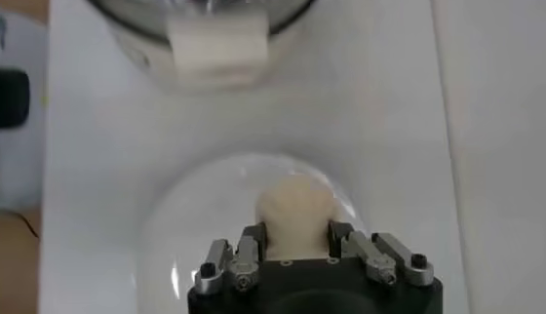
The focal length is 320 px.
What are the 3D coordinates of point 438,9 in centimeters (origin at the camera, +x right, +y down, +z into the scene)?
(29.3, -26.2, 55.7)

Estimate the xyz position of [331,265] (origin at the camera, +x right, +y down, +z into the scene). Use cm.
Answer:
(2.9, 5.5, 16.2)

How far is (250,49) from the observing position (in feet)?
0.917

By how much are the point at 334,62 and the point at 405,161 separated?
19.5cm

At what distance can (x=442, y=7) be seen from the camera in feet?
1.824

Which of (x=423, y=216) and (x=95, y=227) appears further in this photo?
(x=423, y=216)

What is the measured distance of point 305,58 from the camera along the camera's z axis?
1.665 feet

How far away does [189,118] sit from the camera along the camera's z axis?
0.461m

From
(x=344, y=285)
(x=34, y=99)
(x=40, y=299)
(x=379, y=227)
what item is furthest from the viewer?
(x=34, y=99)

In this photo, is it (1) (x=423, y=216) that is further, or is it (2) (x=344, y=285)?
(1) (x=423, y=216)

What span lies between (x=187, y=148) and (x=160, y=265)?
15.8 cm

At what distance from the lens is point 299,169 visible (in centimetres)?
46.0

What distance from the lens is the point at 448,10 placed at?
55.4 centimetres

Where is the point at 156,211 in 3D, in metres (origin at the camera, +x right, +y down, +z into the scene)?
(-0.148, 0.069, 0.412)

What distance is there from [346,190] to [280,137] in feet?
0.421

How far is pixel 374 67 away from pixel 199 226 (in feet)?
1.220

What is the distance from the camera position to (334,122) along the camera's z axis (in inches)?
19.69

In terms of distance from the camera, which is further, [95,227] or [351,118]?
[351,118]

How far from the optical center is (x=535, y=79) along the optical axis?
574 millimetres

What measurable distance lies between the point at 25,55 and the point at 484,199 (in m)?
1.180

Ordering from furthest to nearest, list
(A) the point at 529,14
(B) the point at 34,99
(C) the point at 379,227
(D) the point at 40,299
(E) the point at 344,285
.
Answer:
(B) the point at 34,99 → (A) the point at 529,14 → (C) the point at 379,227 → (D) the point at 40,299 → (E) the point at 344,285

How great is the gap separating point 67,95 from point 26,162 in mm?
597

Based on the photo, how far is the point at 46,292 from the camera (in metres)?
0.396
